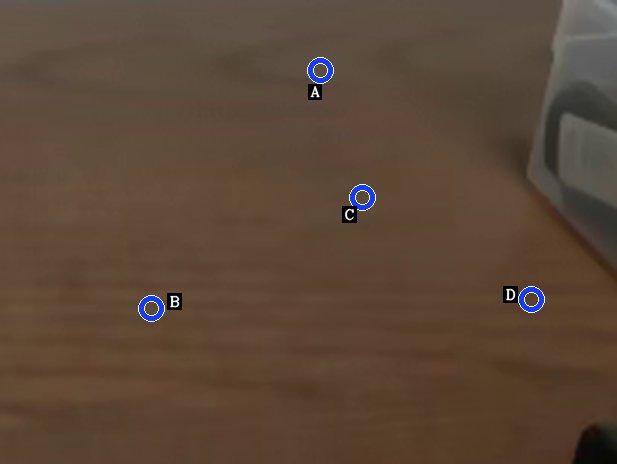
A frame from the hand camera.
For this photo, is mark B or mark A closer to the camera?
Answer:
Mark B
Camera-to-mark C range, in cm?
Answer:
45.4 cm
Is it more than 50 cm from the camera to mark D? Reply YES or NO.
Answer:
NO
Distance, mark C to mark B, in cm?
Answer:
12.5 cm
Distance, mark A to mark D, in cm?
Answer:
19.5 cm
